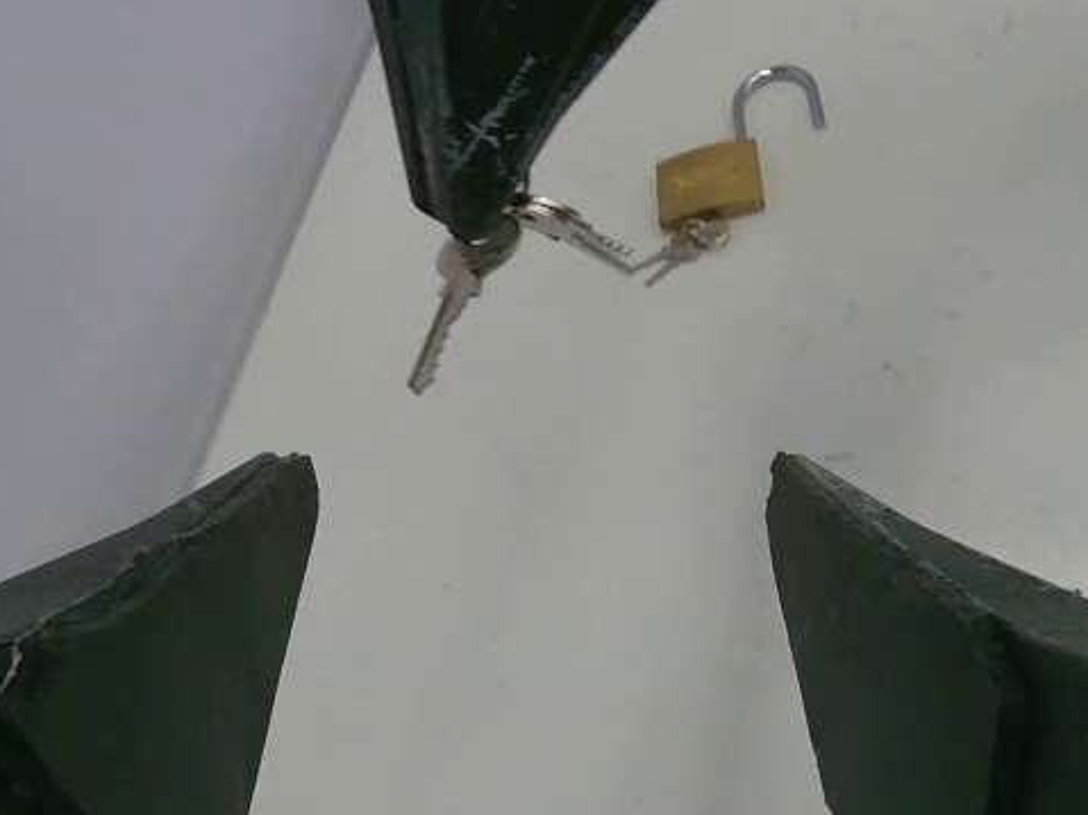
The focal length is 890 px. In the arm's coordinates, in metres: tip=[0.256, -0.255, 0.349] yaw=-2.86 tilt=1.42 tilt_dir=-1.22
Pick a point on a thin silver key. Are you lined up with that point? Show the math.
Thin silver key: pixel (702, 234)
Where the gripper would land, going straight down: (863, 733)
Error right in the picture ≈ -0.045 m
Error up in the picture ≈ 0.296 m
Picture right, in the arm's axes = (cos(yaw), sin(yaw)) = (cos(-2.86), sin(-2.86)) = (-0.961, -0.278)
Picture up, in the arm's axes = (-sin(yaw), cos(yaw)) = (0.278, -0.961)
Move = error right · picture right + error up · picture up = -0.045 · (-0.961, -0.278) + 0.296 · (0.278, -0.961) = (0.126, -0.272) m
Goal = tip + move = (0.256, -0.255) + (0.126, -0.272) = (0.382, -0.527) m
Distance to move = √(0.126² + (-0.272)²) = 0.300 m
Lined up (within 0.02 m)? 0.300 ≥ 0.02, so no
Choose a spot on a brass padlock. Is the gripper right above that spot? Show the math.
Brass padlock: pixel (712, 180)
Where the gripper would land, going straight down: (863, 733)
Error right in the picture ≈ -0.034 m
Error up in the picture ≈ 0.326 m
Picture right, in the arm's axes = (cos(yaw), sin(yaw)) = (cos(-2.86), sin(-2.86)) = (-0.961, -0.278)
Picture up, in the arm's axes = (-sin(yaw), cos(yaw)) = (0.278, -0.961)
Move = error right · picture right + error up · picture up = -0.034 · (-0.961, -0.278) + 0.326 · (0.278, -0.961) = (0.123, -0.304) m
Goal = tip + move = (0.256, -0.255) + (0.123, -0.304) = (0.379, -0.559) m
Distance to move = √(0.123² + (-0.304)²) = 0.328 m
Lined up (within 0.02 m)? 0.328 ≥ 0.02, so no
